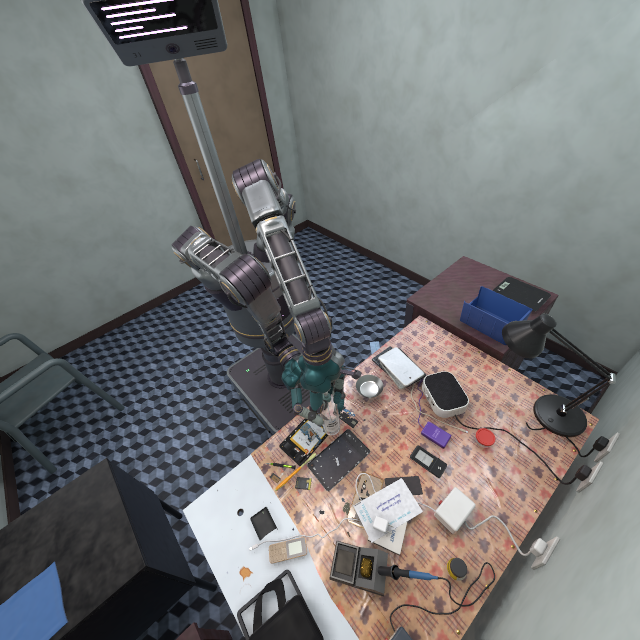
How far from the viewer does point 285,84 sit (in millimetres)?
2931

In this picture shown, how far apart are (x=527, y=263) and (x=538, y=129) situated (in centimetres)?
79.0

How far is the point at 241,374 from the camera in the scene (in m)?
2.12

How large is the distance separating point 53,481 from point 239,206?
101.32 inches

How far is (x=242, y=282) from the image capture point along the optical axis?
82.2cm

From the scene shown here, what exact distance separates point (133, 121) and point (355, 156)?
171.0cm

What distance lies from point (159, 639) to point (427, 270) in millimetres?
2865

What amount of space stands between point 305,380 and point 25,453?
2461 millimetres

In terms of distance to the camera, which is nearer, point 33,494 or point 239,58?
point 33,494

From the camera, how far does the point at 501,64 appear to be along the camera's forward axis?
168.8cm

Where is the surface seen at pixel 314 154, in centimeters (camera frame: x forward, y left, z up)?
(317.5, 5.4, 161.8)

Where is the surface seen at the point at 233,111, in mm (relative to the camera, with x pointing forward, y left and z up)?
(2724, 725, 1748)

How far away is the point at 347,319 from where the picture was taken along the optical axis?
9.080 ft

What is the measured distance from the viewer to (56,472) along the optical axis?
208.1 centimetres

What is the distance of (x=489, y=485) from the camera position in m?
1.09

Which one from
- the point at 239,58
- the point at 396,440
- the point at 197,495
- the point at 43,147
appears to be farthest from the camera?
the point at 239,58

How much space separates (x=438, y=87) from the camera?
1982mm

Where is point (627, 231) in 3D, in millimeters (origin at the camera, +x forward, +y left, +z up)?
(1655, -1567, 451)

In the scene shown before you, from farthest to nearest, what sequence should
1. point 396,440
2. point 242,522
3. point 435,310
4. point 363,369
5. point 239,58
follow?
point 239,58
point 435,310
point 363,369
point 396,440
point 242,522

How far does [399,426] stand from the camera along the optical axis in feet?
4.15

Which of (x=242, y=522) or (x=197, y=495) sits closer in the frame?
(x=242, y=522)

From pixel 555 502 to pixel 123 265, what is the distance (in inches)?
126.48

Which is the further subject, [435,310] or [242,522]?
[435,310]
